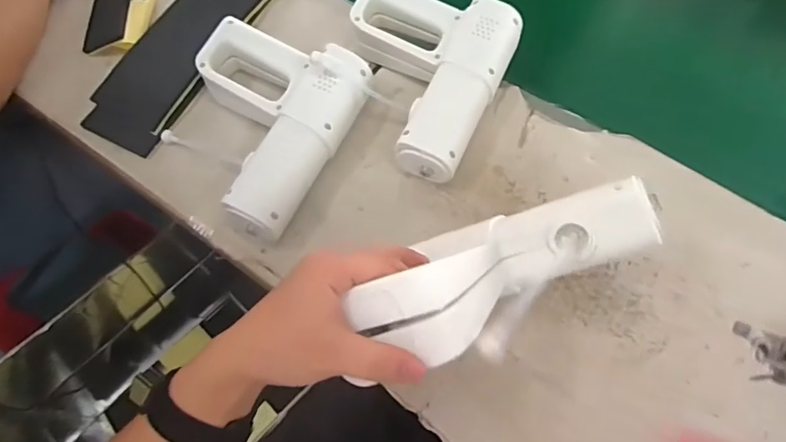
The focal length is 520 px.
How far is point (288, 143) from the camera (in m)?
0.513
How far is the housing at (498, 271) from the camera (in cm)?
35.7
